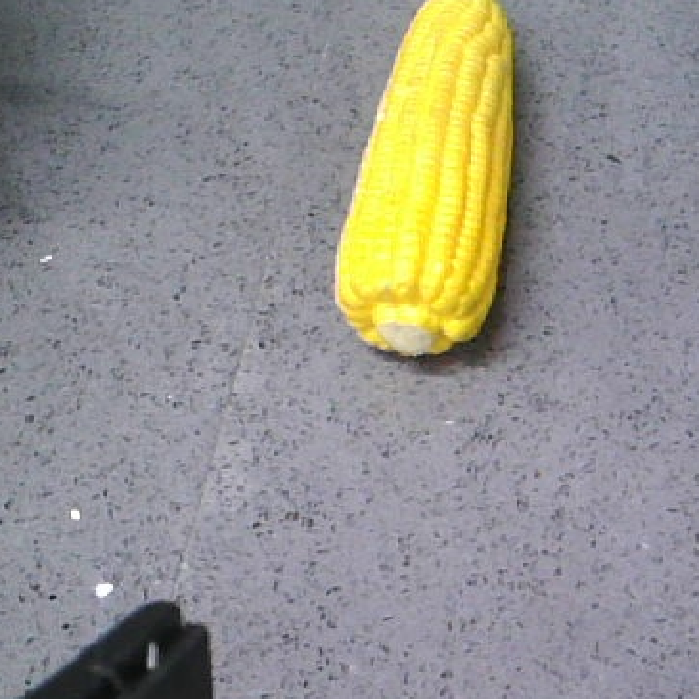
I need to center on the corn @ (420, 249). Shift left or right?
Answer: left
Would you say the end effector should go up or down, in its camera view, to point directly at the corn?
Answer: up
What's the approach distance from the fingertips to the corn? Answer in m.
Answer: approximately 0.185 meters
